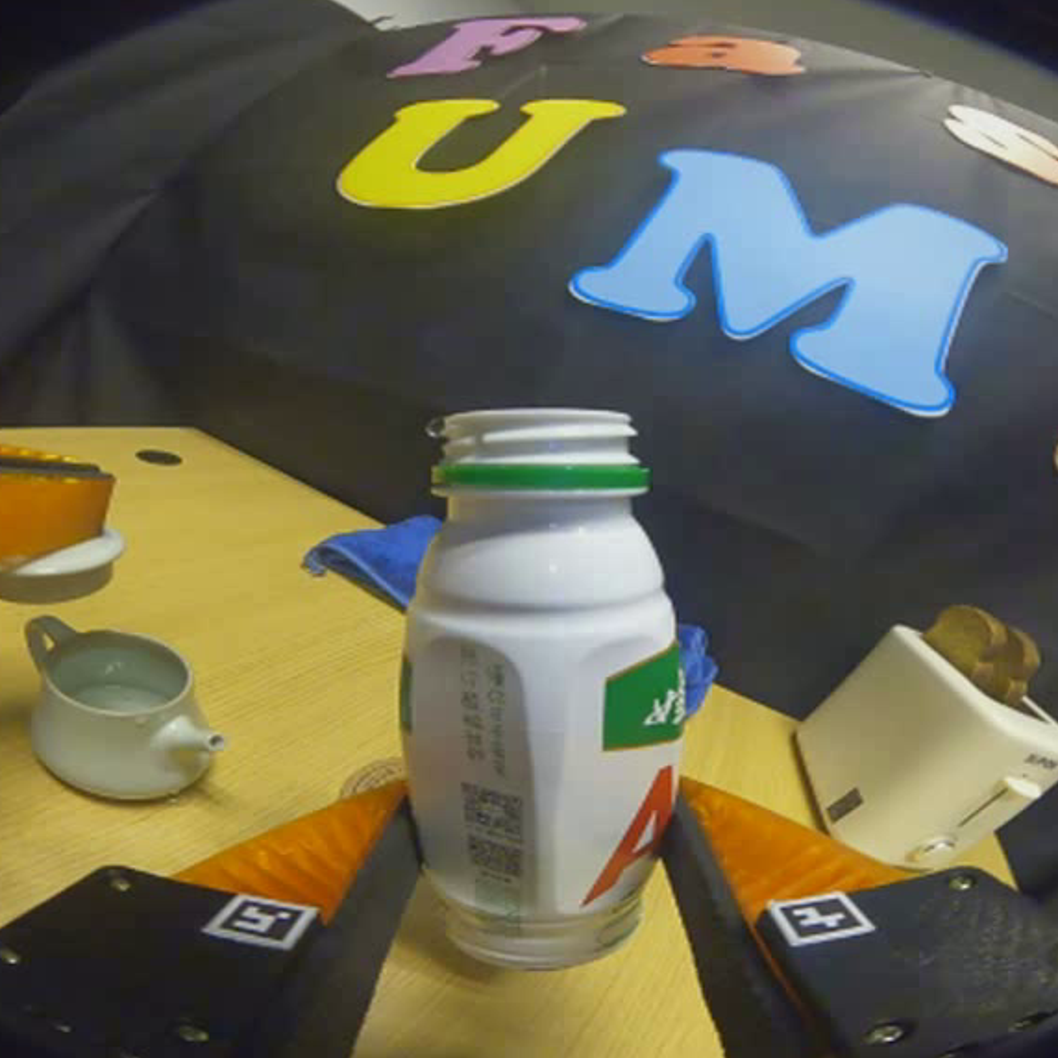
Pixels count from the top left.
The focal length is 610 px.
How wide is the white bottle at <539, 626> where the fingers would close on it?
I'd put it at 5.3 centimeters.

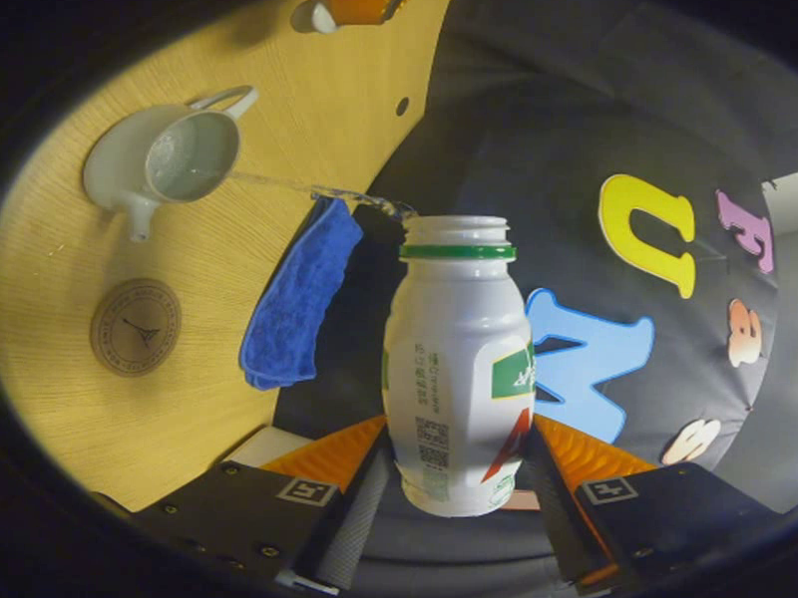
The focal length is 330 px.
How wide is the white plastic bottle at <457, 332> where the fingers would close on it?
I'd put it at 5.2 centimeters.

